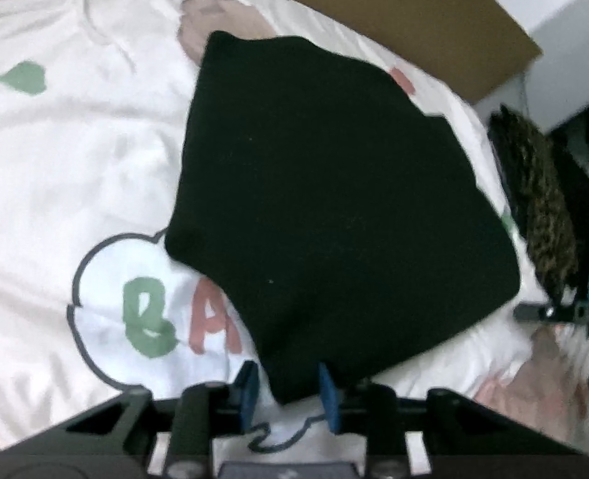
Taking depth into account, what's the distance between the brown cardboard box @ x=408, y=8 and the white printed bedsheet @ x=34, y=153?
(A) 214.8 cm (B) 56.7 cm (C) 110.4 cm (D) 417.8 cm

B

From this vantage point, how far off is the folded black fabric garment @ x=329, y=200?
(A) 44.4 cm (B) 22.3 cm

B

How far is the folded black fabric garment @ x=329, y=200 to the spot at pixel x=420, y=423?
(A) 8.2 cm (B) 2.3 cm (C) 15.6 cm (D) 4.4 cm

C

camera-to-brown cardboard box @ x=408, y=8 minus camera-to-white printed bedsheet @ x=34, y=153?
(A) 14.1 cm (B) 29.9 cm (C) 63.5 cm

B

